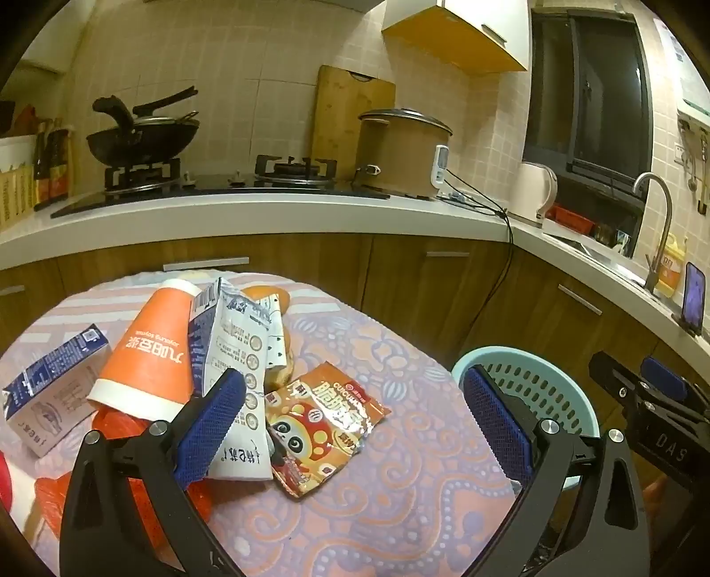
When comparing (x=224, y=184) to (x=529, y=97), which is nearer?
(x=224, y=184)

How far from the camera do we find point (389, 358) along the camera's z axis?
0.924 feet

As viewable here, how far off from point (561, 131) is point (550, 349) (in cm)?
116.3

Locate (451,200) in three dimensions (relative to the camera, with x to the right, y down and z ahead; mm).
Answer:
(352, -340, 906)

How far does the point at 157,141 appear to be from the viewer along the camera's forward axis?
39.3 cm

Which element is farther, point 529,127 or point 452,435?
point 529,127

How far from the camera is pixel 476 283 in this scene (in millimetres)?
703

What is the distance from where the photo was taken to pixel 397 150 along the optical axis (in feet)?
2.011

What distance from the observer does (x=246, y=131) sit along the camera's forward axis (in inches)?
29.55

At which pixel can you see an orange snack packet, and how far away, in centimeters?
(324, 422), 18.9 centimeters

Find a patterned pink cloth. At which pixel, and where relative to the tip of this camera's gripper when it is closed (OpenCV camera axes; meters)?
(377, 488), offset (0.016, 0.100, 0.023)

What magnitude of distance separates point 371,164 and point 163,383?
2.227 feet

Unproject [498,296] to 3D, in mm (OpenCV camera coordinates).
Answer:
(430, 8, 734)

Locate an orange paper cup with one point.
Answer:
(147,351)

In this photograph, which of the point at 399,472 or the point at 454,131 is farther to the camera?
the point at 454,131

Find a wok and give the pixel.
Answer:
[142,138]

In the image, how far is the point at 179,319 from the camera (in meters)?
0.165

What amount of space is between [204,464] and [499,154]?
137.1 centimetres

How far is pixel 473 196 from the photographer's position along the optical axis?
1.115m

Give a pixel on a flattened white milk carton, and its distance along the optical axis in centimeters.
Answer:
[235, 355], 16.3 centimeters

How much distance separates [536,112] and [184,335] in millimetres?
1743

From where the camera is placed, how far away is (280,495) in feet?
0.453
